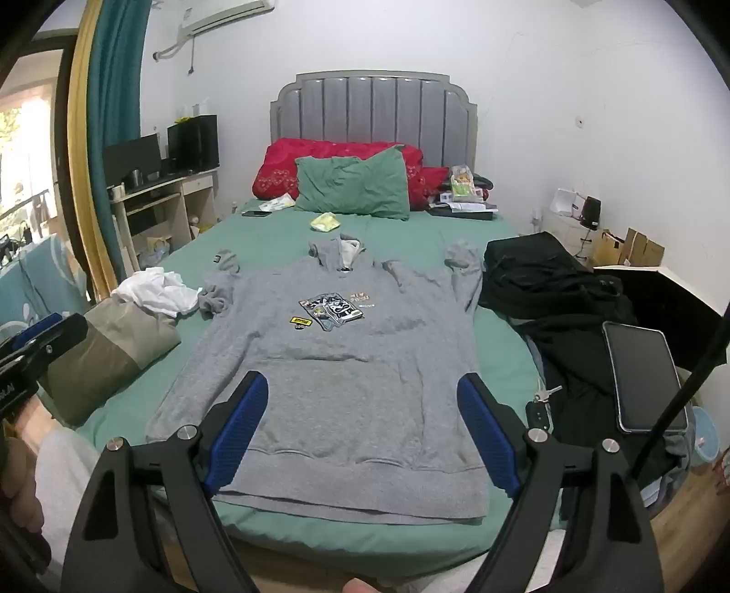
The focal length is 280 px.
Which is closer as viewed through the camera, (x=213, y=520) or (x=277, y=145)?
(x=213, y=520)

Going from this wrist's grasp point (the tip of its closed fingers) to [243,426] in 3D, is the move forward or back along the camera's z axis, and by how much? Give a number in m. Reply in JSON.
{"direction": "back", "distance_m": 0.042}

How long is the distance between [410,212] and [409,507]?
4.193ft

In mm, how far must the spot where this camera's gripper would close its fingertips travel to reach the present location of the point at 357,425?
263

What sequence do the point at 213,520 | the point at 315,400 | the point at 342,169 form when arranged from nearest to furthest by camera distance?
1. the point at 213,520
2. the point at 315,400
3. the point at 342,169

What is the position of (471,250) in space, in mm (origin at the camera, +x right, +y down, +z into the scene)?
(350, -172, 852)

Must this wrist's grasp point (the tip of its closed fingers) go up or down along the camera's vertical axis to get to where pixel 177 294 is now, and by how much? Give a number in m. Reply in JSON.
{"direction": "up", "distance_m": 0.056}

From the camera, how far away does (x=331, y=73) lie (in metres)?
1.39

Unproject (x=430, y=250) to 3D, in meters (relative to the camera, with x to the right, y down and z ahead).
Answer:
(0.222, -0.178, 0.910)

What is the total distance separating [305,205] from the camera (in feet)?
4.36

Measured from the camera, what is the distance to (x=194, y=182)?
1530 millimetres

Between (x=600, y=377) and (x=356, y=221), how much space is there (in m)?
1.05

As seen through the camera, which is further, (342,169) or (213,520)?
(342,169)

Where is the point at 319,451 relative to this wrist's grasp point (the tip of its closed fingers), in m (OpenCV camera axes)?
(-0.057, 0.152, 0.187)

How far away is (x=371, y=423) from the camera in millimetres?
359

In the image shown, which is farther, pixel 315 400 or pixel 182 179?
pixel 182 179

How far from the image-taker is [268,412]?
1.203ft

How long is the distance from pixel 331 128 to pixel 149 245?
1439 mm

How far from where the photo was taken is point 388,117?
1547mm

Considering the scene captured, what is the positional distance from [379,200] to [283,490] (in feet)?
3.82

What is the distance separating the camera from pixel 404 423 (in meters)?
0.35

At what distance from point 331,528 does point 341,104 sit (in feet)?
6.64

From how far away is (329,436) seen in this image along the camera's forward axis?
342 mm

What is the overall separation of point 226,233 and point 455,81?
1733mm

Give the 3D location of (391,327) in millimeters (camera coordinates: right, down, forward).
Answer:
(54, 47, 542)

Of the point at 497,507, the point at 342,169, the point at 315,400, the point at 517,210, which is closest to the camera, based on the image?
the point at 497,507

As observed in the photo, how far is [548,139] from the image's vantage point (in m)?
1.51
